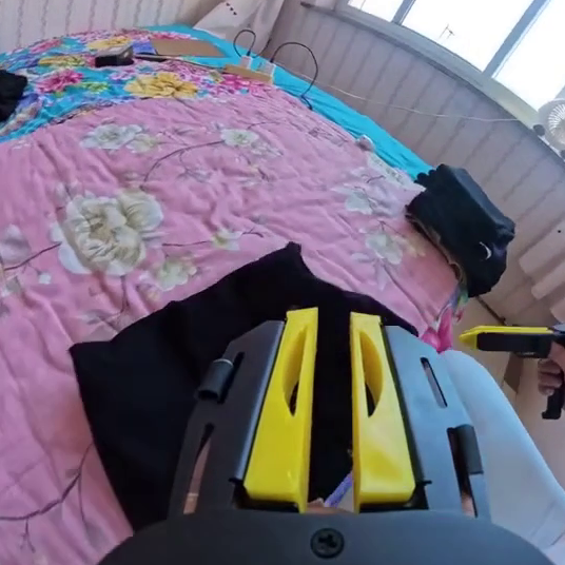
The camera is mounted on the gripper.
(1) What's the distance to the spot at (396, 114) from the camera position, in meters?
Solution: 1.39 m or so.
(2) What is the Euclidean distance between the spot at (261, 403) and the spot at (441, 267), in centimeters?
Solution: Close to 59 cm.
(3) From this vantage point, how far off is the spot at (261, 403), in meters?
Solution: Maybe 0.08 m.
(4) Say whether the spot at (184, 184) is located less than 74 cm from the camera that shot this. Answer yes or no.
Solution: Yes.
